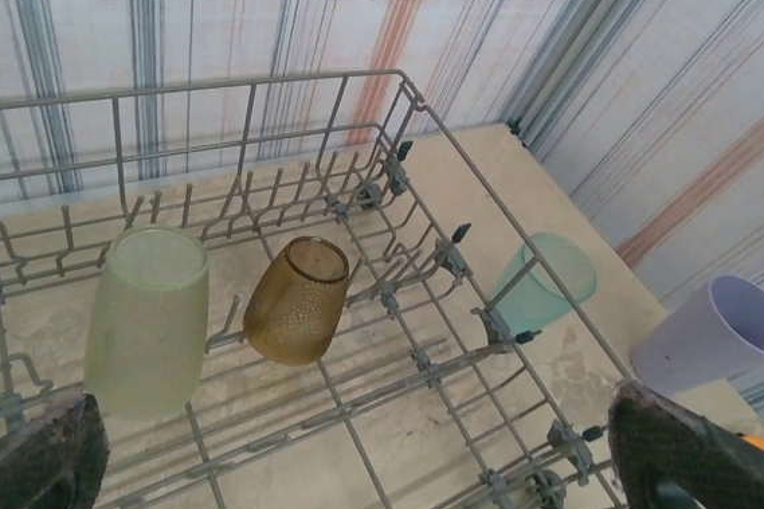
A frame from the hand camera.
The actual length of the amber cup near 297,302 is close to 97 mm.
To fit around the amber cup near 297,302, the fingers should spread 66 mm.
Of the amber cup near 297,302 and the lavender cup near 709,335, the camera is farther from the lavender cup.
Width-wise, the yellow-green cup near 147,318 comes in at 69 mm.
